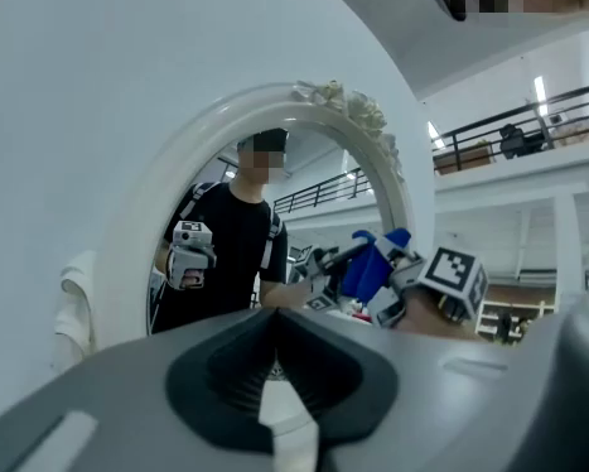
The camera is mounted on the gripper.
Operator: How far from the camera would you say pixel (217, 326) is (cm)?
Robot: 8.3 centimetres
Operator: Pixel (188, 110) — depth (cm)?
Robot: 17.8 centimetres
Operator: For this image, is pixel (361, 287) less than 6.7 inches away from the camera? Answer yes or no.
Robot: No
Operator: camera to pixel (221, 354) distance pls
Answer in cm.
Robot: 6.6 centimetres
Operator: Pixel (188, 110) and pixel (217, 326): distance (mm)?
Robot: 235 millimetres
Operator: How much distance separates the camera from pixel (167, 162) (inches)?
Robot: 6.2 inches
